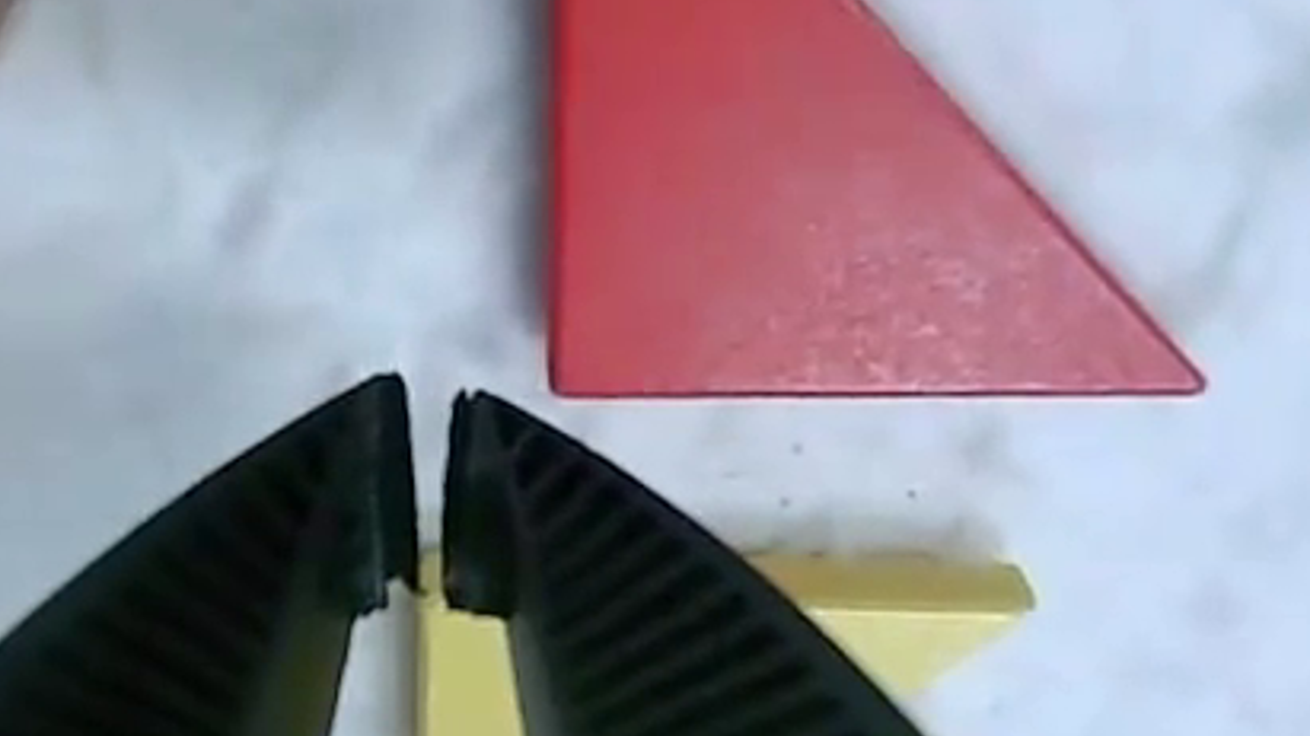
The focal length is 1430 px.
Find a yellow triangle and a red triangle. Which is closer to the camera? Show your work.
Yellow triangle: pixel (878, 610), depth ~ 15.7 cm
Red triangle: pixel (779, 192), depth ~ 13.7 cm
Comparison: 13.7 < 15.7
Answer: red triangle
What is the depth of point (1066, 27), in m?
0.14
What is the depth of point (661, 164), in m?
0.14
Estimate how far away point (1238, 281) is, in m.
0.15
